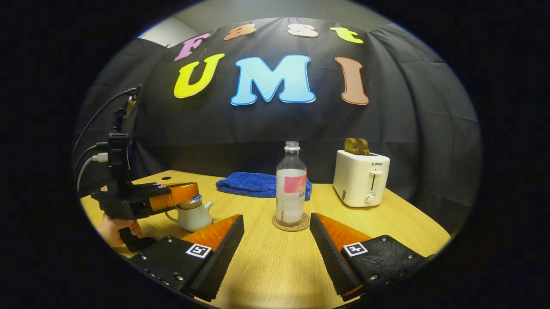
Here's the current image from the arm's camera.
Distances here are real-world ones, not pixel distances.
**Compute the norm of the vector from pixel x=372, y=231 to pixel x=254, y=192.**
14.0 inches.

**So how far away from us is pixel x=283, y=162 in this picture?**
9.5 inches.

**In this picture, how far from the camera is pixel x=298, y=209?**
9.7 inches.

